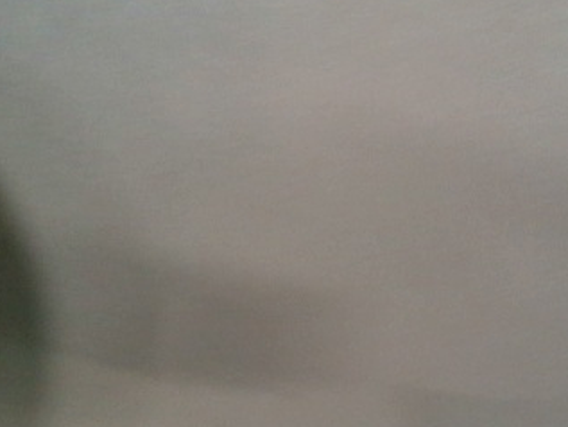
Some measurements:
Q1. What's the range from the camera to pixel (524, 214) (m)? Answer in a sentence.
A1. Pixel (524, 214) appears at a camera distance of 0.202 metres.

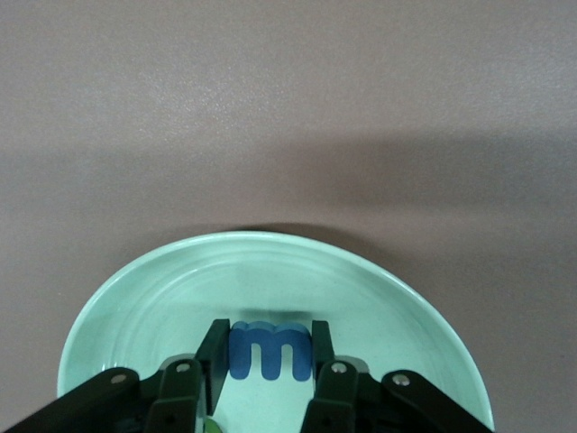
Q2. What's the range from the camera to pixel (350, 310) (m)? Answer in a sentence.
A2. Pixel (350, 310) appears at a camera distance of 0.164 metres.

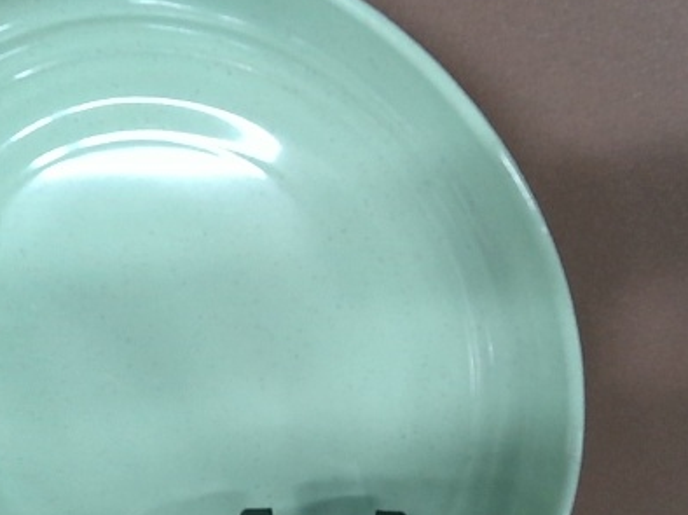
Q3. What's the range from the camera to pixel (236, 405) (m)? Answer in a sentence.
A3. Pixel (236, 405) appears at a camera distance of 0.168 metres.

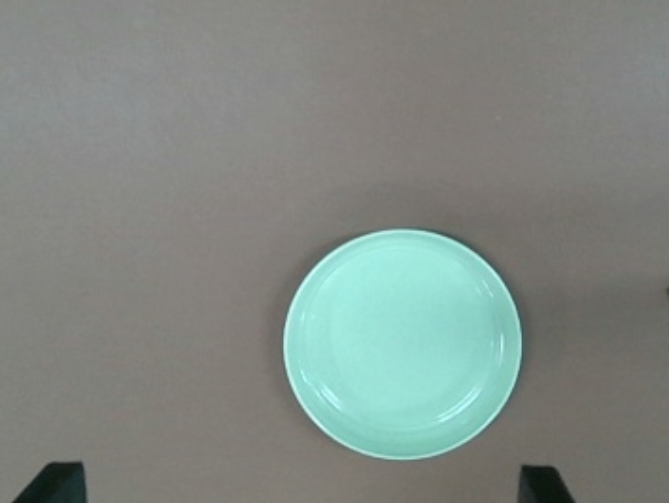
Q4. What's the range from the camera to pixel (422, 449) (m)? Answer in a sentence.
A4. Pixel (422, 449) appears at a camera distance of 0.636 metres.

